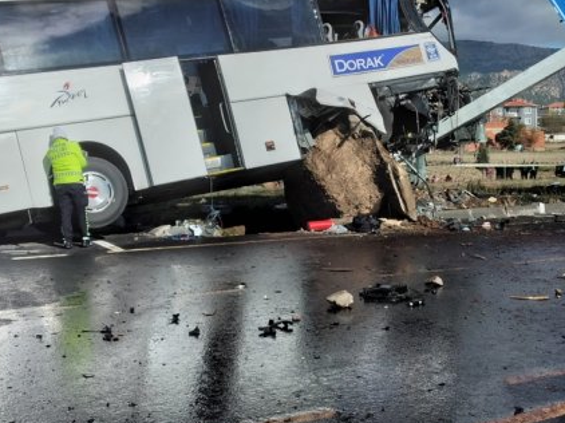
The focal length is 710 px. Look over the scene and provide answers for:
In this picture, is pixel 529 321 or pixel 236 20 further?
pixel 236 20

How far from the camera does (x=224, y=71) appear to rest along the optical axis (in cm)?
1092

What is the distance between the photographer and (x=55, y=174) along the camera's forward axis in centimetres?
988

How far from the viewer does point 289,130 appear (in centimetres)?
1136

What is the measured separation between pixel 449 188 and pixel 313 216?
4384mm

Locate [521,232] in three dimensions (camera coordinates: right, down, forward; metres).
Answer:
(3.63, 0.32, 10.52)

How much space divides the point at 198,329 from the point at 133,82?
5.95 m

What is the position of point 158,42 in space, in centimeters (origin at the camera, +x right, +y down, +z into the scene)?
(-184, -253, 1071)

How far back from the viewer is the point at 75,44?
10.3 meters

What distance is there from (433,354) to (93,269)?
481 cm

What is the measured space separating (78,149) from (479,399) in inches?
294

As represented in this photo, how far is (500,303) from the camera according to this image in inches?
239

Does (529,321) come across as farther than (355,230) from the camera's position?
No

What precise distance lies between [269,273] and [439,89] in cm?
656

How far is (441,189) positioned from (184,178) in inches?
241

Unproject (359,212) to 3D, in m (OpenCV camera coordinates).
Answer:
(1.26, 0.01, 11.49)

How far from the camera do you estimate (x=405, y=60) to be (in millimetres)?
12071

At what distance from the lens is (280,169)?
11.6 meters

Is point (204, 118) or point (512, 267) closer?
point (512, 267)

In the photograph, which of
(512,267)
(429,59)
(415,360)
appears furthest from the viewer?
(429,59)

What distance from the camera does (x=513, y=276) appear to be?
7.22 m

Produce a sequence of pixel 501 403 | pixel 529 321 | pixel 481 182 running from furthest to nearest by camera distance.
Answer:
pixel 481 182
pixel 529 321
pixel 501 403

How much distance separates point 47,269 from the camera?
8.33 m
